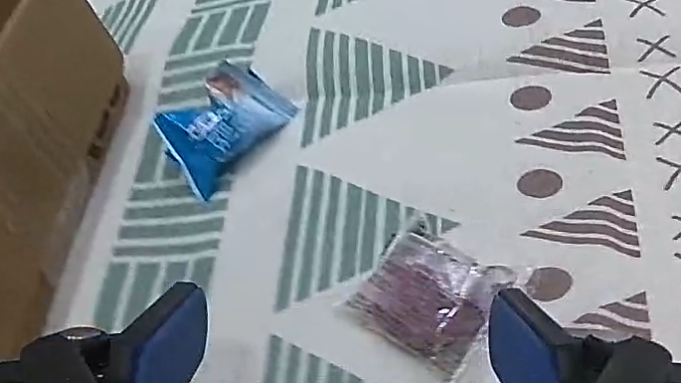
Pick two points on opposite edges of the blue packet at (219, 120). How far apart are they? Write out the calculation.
Real size ≈ 5.7 cm
Edge pixels: (176, 163), (261, 80)
Apparent size = √((261 - 176)² + (163 - 80)²) = 119 px
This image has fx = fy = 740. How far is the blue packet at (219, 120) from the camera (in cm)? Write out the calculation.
Depth = focal length · real size / apparent size = 740 · 5.7 / 119 = 35.4 cm
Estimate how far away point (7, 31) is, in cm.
30.4
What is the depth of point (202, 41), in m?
0.413
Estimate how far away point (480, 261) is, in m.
0.285
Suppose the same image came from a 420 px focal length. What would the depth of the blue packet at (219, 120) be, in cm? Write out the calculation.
Depth = focal length · real size / apparent size = 420 · 5.7 / 119 = 20.1 cm
